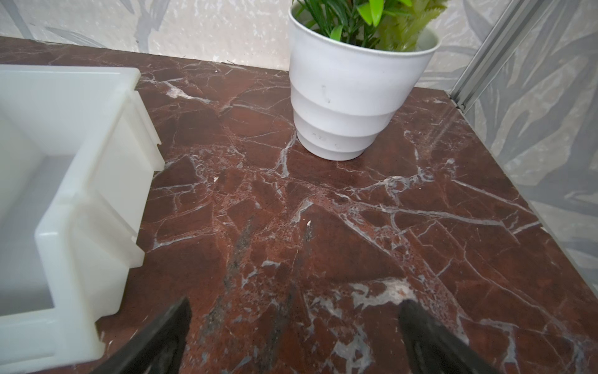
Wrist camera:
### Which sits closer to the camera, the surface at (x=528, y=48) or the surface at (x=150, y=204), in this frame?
The surface at (x=150, y=204).

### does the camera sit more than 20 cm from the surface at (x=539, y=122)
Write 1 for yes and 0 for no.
1

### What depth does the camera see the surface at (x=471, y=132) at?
30.9 cm.

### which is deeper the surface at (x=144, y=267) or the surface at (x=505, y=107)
The surface at (x=505, y=107).

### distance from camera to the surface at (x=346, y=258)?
17.8 cm.

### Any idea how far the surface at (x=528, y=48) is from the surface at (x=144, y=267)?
52.8 cm.

